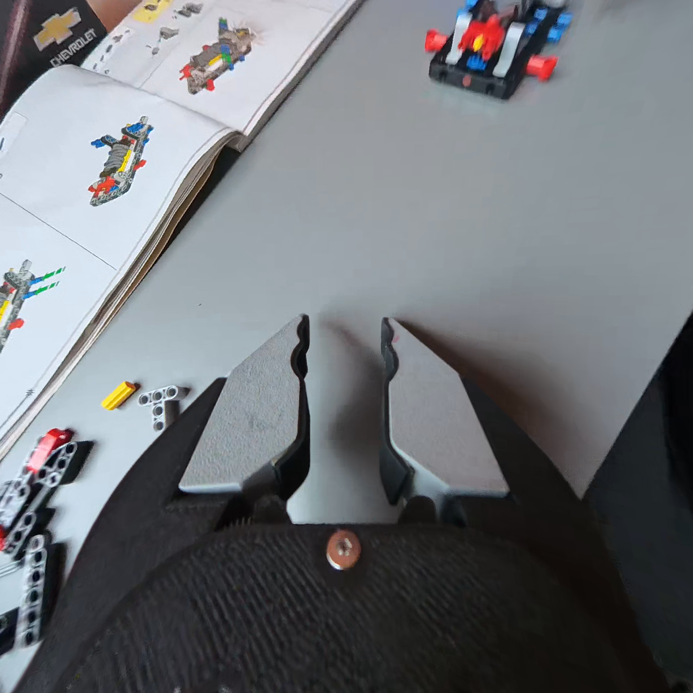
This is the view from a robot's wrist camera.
| point-to-point distance the spot at pixel (430, 459)–the loose grey T-shaped beam at pixel (161, 403) | 14.8 centimeters. |
| the loose grey T-shaped beam at pixel (161, 403) z distance from camera | 15.6 centimeters. |
| camera-to-open instruction booklet at pixel (112, 157) distance | 21.2 centimeters. |
| the spot at pixel (413, 46) depth (from camera) | 21.2 centimeters. |
| farther from camera (the spot at pixel (539, 302) vs the spot at pixel (297, 225)) | The spot at pixel (297, 225). |
| the spot at pixel (391, 331) distance from the open instruction booklet at pixel (112, 157) | 24.8 centimeters. |
